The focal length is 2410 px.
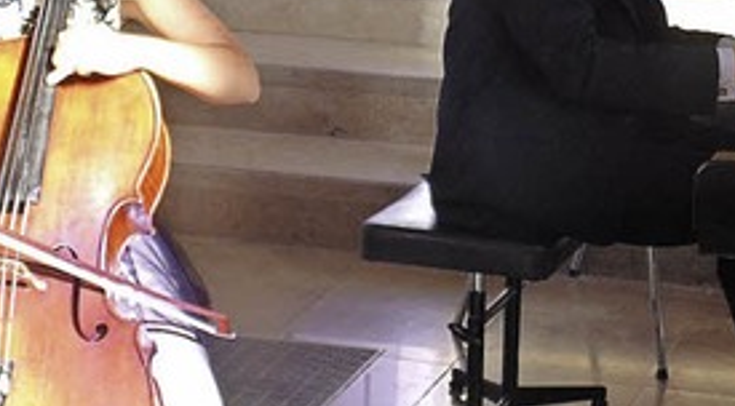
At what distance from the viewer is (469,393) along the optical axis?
13.4 feet

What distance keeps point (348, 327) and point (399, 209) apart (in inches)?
37.9

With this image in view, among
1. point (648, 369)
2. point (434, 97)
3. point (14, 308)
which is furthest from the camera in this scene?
point (434, 97)

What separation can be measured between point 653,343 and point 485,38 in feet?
3.72

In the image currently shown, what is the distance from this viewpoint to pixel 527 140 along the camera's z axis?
12.5ft

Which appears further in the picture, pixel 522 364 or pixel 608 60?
pixel 522 364

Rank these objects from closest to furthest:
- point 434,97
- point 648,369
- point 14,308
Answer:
point 14,308 < point 648,369 < point 434,97

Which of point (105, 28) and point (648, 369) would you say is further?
point (648, 369)

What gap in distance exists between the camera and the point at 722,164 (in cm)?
320

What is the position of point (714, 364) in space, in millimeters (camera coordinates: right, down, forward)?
(669, 311, 4640)

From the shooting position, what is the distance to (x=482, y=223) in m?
3.82

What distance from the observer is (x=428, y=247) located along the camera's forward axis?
3789mm

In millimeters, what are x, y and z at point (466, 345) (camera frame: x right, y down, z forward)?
(182, 262, 4428)

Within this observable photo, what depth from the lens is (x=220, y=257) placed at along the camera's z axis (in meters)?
5.31

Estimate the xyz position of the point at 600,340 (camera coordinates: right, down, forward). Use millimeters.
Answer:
(460, 272, 4770)

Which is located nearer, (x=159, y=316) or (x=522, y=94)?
(x=159, y=316)

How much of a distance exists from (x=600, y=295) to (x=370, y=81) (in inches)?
34.4

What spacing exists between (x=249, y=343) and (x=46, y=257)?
76.2 inches

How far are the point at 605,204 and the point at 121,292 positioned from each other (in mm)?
1096

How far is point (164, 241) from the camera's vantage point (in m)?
3.29

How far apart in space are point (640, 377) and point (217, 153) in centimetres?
139

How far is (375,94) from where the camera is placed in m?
5.60

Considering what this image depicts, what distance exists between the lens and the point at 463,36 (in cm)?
385
